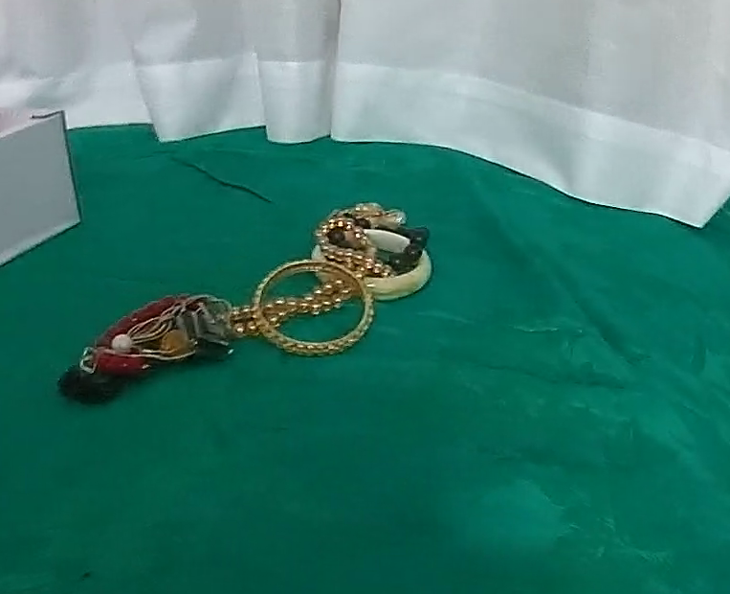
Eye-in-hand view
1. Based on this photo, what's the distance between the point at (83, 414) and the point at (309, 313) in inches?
5.5 inches.
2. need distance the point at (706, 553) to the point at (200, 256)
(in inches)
14.0 inches.
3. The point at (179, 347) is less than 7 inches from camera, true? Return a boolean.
False
